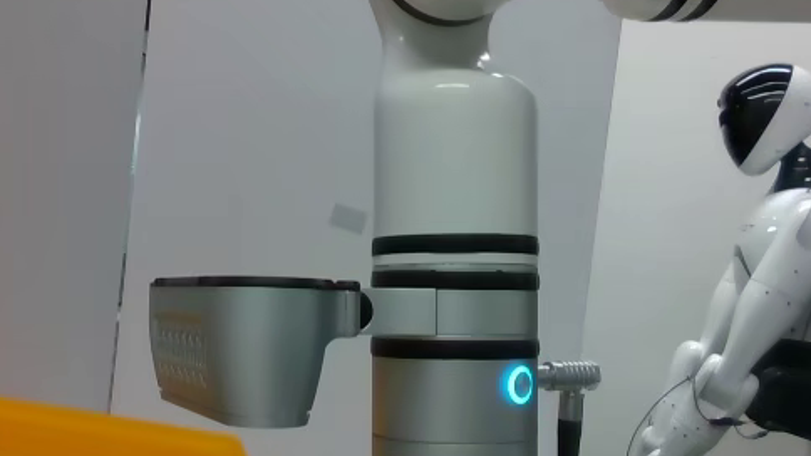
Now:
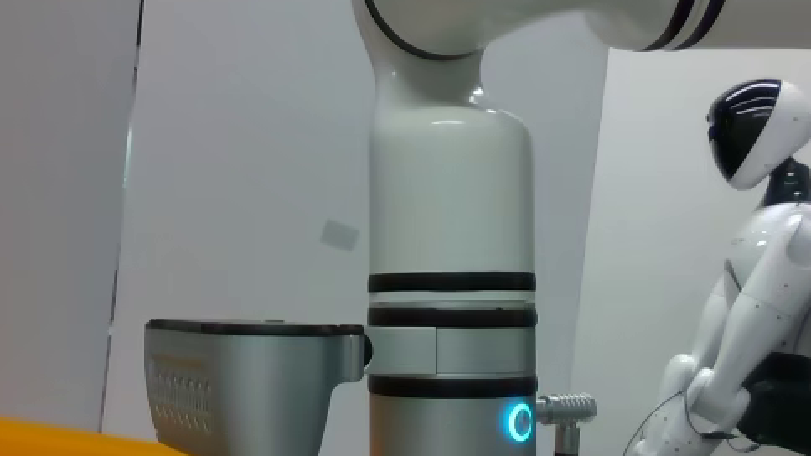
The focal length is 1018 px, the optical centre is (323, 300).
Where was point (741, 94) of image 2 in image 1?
[752, 79]
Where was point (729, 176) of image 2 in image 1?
[740, 162]
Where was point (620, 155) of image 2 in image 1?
[630, 140]
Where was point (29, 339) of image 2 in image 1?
[38, 322]
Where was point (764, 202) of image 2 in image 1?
[775, 187]
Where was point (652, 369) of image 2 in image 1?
[660, 358]
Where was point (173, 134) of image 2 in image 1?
[181, 118]
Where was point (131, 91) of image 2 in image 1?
[139, 74]
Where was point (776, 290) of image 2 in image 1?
[786, 277]
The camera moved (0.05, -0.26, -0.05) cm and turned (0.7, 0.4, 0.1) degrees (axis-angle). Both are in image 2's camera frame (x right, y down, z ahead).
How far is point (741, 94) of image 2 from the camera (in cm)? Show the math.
Same point in image 1: (752, 79)
Lens distortion: small
With the camera's turn undone = (752, 79) rotated by (-0.7, -0.4, -0.1) degrees = (742, 92)
Shift in y = 92 - 94 = -2 px, too small to triangulate
Depth by eye ≈ 200.4 cm
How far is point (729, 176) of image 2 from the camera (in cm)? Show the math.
Same point in image 1: (740, 162)
Lens distortion: small
With the camera's turn undone = (740, 162) rotated by (-0.7, -0.4, -0.1) degrees = (731, 174)
Shift in x = 731 - 729 = 2 px, too small to triangulate
Depth by eye ≈ 203.1 cm
